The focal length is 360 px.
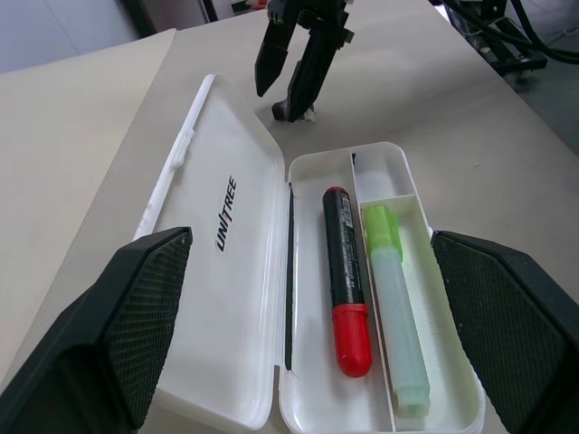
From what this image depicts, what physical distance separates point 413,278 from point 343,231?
50 mm

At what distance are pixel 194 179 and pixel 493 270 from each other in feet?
0.46

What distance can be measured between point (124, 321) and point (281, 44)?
289mm

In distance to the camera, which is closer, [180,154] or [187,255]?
[187,255]

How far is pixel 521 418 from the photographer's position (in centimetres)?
6.5

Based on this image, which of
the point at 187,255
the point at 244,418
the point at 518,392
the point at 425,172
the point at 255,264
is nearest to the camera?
the point at 518,392

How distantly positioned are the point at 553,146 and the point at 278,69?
224 millimetres

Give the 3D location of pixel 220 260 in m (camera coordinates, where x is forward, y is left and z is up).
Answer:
(0.177, 0.034, -0.021)

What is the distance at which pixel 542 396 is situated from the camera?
0.06 metres

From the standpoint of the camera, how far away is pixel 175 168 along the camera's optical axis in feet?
0.52

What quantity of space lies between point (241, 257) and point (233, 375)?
0.06 meters

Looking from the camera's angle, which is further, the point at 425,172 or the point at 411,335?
the point at 425,172

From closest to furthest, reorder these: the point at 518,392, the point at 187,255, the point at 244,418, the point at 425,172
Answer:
the point at 518,392
the point at 187,255
the point at 244,418
the point at 425,172

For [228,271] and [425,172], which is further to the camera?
[425,172]

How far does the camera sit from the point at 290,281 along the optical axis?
223 mm

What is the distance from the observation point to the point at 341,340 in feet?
0.60

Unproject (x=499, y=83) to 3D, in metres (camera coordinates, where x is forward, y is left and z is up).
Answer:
(0.324, -0.194, 0.123)

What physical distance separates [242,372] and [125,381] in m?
0.11

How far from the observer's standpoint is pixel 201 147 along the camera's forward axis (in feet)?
0.62

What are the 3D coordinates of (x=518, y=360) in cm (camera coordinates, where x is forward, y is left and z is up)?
(6.6, -4.3, -2.7)

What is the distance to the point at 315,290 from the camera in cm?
21.7

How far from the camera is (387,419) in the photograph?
0.532 ft

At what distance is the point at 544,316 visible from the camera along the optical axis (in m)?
0.06
